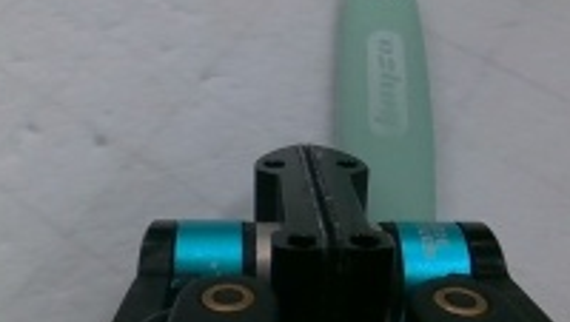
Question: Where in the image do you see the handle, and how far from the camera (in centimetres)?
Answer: x=383, y=69, 12 centimeters

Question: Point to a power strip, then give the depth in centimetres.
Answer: There isn't a power strip in this view.

